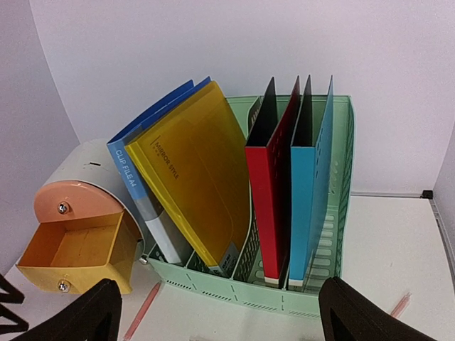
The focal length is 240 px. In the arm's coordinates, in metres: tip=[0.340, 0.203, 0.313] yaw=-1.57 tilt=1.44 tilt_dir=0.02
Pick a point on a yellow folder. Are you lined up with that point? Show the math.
Yellow folder: at (190, 159)
Where the gripper would land, going straight down: below the picture
Error right in the picture ≈ -0.054 m
Error up in the picture ≈ 0.237 m
Picture right, in the arm's axes = (cos(yaw), sin(yaw)) = (cos(-1.57), sin(-1.57)) = (0.001, -1.000)
Picture up, in the arm's axes = (-sin(yaw), cos(yaw)) = (1.000, 0.001)
Move = error right * picture right + error up * picture up = -0.054 * (0.001, -1.000) + 0.237 * (1.000, 0.001) = (0.237, 0.054) m
New position = tip + move = (0.340, 0.203) + (0.237, 0.054) = (0.577, 0.257) m
Length of the move = sqrt(0.237^2 + 0.054^2) = 0.243 m
Lined up (within 0.02 m)? 0.243 >= 0.02, so no
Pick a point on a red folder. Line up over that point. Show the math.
Red folder: at (267, 149)
Where the gripper would land, going straight down: below the picture
Error right in the picture ≈ 0.039 m
Error up in the picture ≈ 0.129 m
Picture right, in the arm's axes = (cos(yaw), sin(yaw)) = (cos(-1.57), sin(-1.57)) = (0.001, -1.000)
Picture up, in the arm's axes = (-sin(yaw), cos(yaw)) = (1.000, 0.001)
Move = error right * picture right + error up * picture up = 0.039 * (0.001, -1.000) + 0.129 * (1.000, 0.001) = (0.129, -0.039) m
New position = tip + move = (0.340, 0.203) + (0.129, -0.039) = (0.469, 0.164) m
Length of the move = sqrt(0.129^2 + (-0.039)^2) = 0.135 m
Lined up to begin with (within 0.02 m)? 0.135 >= 0.02, so no
